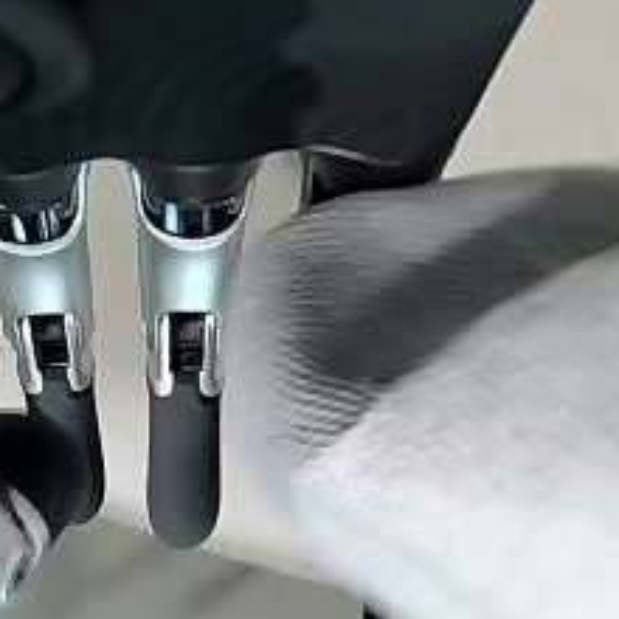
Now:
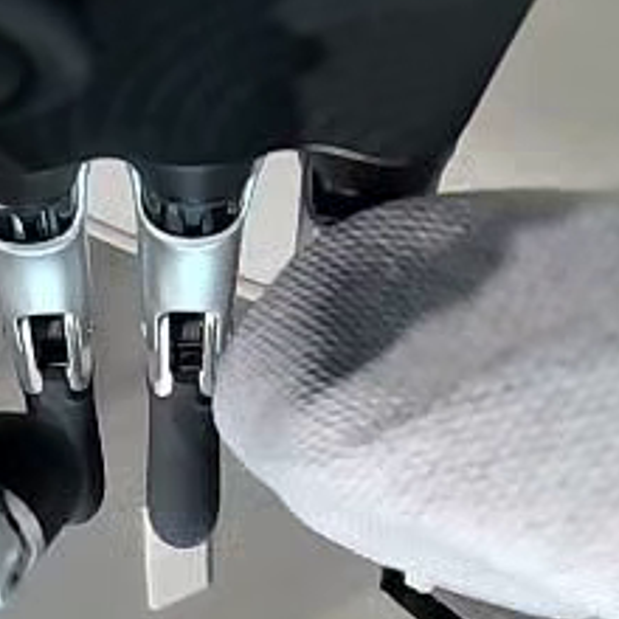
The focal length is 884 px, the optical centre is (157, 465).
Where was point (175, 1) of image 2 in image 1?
on the gripper
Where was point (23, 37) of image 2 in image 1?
on the gripper
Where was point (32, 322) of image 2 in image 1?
on the gripper
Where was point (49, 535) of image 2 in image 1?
on the gripper
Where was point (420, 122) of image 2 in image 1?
on the gripper
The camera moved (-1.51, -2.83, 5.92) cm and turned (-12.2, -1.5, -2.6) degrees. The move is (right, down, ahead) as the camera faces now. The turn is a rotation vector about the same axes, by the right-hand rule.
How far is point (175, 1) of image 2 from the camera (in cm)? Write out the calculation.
Same point in image 1: it moves with the camera, so can't triangulate
Depth: about 6.6 cm
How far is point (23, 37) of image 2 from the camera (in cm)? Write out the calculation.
Same point in image 1: it moves with the camera, so can't triangulate
Depth: about 5.9 cm
